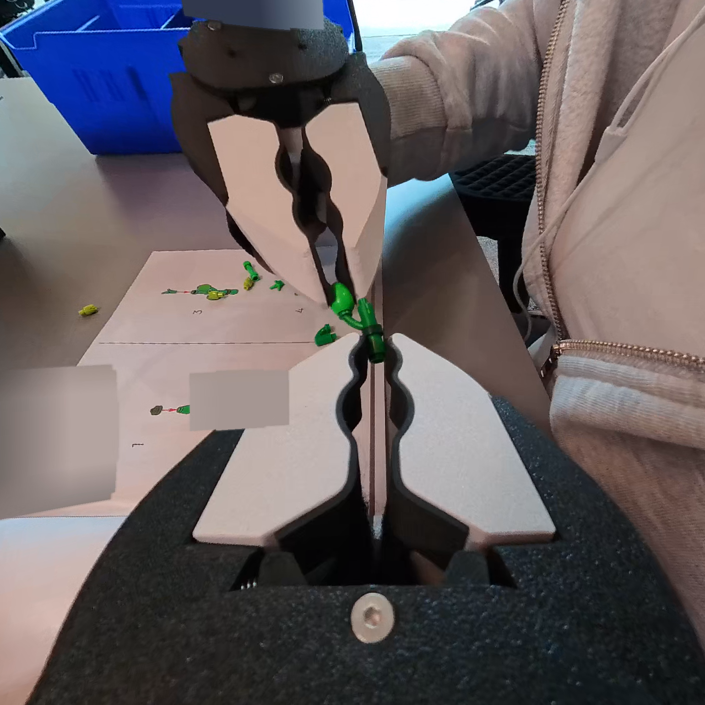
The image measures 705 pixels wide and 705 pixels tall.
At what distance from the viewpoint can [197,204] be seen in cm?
33.8

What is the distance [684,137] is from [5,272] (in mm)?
404

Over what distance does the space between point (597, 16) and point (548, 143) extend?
5.0cm

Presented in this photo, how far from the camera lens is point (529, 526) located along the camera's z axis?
0.203ft

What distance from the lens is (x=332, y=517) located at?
68 millimetres

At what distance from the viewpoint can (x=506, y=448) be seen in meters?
0.08

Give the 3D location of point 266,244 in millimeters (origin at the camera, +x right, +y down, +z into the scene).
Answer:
(-32, -41, 143)

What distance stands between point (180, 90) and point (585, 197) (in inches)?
7.27

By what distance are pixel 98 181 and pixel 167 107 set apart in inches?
3.85

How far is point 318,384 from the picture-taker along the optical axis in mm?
100

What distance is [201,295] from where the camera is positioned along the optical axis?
0.26m

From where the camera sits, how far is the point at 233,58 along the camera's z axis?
0.543 ft

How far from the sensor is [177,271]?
0.28 metres

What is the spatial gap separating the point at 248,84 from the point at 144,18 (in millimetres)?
461

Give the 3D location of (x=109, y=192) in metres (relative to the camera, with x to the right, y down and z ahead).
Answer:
(-0.224, -0.149, 0.362)

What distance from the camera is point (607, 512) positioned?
6.3cm

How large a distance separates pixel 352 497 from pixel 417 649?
0.03 meters

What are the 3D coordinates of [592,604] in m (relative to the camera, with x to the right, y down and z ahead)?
(0.035, 0.037, 0.051)
